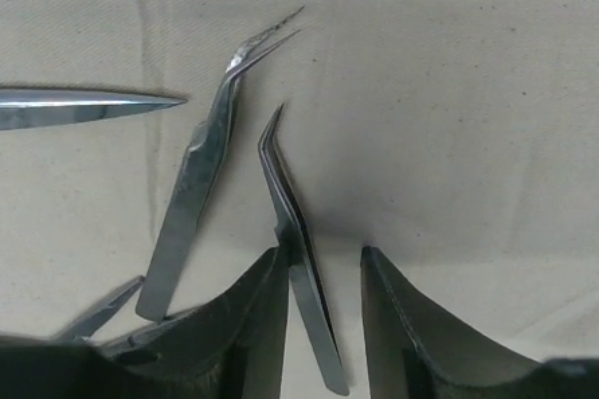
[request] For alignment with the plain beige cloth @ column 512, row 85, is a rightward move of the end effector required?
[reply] Yes.
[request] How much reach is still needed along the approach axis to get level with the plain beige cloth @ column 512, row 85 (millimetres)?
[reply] Roughly 10 millimetres.
